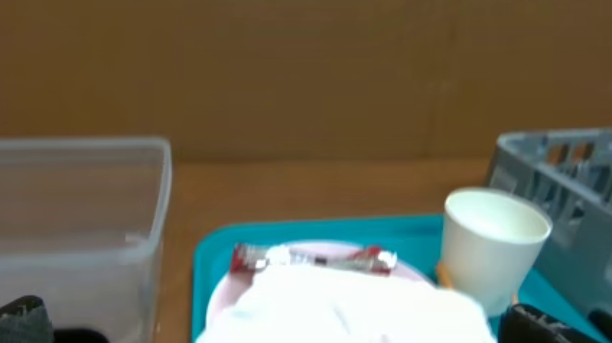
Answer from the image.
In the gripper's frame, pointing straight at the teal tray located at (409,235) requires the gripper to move down.
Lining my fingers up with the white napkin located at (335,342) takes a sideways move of 39 mm to the right.
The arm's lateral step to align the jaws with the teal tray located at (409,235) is 137 mm to the right.
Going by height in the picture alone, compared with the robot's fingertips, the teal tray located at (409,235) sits higher.
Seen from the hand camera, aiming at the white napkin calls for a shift down.
